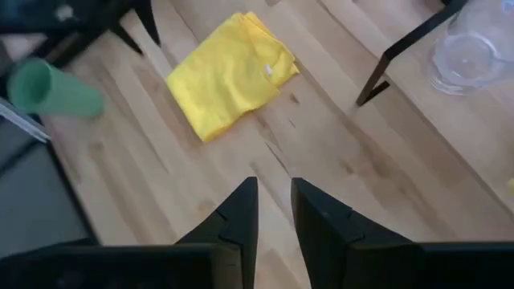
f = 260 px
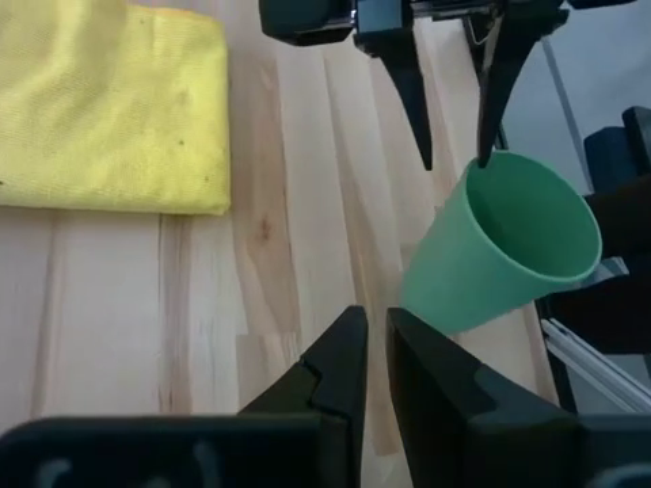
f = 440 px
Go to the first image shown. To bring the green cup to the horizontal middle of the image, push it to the right.
